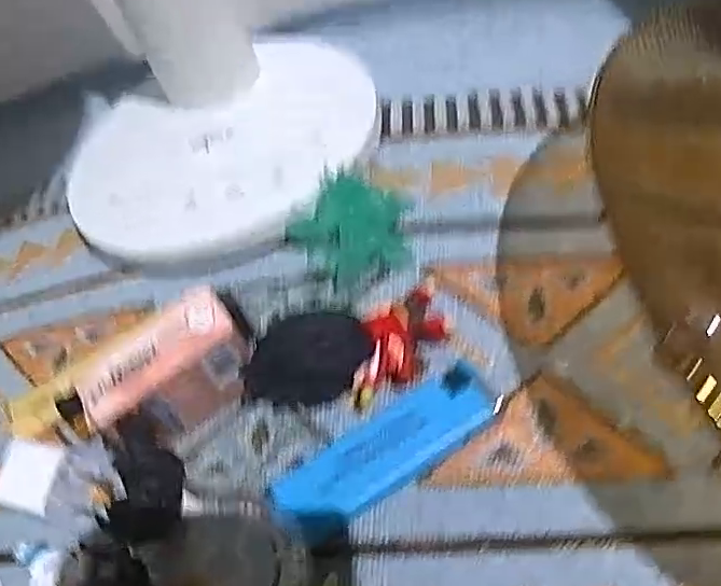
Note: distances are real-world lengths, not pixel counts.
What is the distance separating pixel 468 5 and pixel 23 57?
0.270 m

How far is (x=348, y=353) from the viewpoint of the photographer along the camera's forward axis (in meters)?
0.220

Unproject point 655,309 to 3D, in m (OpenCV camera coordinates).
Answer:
(0.076, 0.000, 0.163)

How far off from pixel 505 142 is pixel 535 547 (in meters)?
0.183

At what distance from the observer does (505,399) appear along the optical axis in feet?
0.735

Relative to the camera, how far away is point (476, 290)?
9.95 inches

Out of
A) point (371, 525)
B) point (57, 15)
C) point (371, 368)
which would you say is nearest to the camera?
point (371, 525)

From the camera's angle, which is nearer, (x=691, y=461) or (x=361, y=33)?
(x=691, y=461)

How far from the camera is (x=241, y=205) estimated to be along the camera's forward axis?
0.280 meters

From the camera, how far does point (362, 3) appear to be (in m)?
0.367

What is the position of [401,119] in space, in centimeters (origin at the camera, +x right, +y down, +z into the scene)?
(2.1, -8.7, 31.9)

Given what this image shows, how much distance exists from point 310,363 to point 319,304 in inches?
1.95

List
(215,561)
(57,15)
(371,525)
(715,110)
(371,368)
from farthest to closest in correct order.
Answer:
(57,15) → (715,110) → (371,368) → (371,525) → (215,561)

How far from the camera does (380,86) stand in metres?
0.337

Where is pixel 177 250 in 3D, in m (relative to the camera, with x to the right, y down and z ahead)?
(-0.076, -0.020, 0.275)

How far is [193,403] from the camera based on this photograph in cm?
22.5

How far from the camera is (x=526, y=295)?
24.8cm

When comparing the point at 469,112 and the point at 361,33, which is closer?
the point at 469,112

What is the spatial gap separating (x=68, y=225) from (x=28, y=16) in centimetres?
15.3

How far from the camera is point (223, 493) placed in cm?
22.1

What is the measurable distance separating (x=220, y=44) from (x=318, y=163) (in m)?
0.087

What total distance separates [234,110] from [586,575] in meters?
0.260

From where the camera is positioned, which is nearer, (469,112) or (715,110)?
(715,110)
